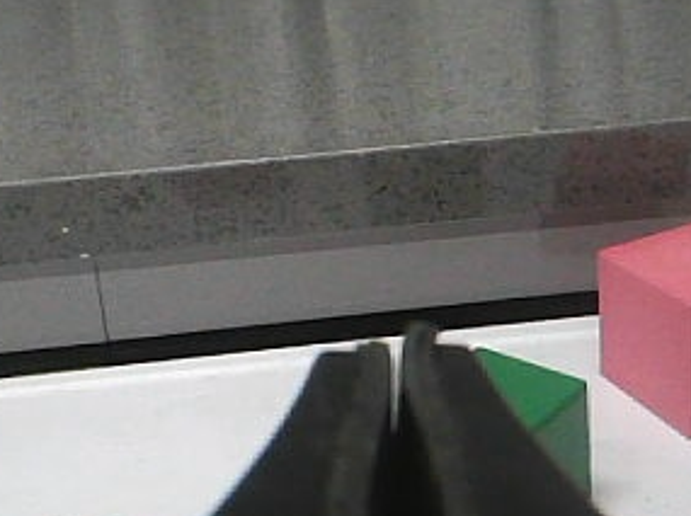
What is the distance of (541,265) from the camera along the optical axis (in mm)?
559

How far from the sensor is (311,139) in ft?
1.812

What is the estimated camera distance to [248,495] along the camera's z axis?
0.090 metres

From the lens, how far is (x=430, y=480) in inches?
3.73

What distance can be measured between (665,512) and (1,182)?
0.313 meters

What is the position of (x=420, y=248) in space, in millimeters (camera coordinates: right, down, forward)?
(35, -5, 555)

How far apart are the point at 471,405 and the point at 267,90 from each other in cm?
54.6

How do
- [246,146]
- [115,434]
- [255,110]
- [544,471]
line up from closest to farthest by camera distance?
[544,471] < [115,434] < [246,146] < [255,110]

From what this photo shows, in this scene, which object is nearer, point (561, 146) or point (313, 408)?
point (313, 408)

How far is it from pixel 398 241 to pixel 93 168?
0.144m

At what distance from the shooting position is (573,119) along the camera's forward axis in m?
0.542

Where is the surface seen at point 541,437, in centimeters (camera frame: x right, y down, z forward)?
(6.6, 6.0, 40.7)

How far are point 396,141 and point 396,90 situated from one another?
85 mm

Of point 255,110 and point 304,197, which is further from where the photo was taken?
point 255,110

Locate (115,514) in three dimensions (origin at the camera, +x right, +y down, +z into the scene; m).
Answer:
(-0.087, 0.097, 0.469)

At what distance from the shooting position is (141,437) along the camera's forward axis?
20.32 inches

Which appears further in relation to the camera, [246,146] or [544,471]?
[246,146]

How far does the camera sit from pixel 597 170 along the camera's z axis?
53.6 cm

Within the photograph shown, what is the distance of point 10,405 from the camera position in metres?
0.552

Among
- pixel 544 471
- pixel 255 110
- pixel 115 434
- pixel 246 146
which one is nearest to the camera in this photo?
pixel 544 471

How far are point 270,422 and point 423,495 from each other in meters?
0.423

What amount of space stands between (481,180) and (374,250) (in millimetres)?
60

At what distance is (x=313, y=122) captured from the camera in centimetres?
57.6
